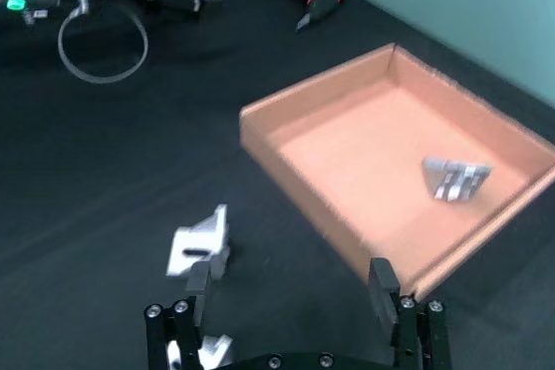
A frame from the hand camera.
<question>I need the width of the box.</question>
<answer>20.6 cm.</answer>
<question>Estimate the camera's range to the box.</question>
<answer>38.2 cm.</answer>
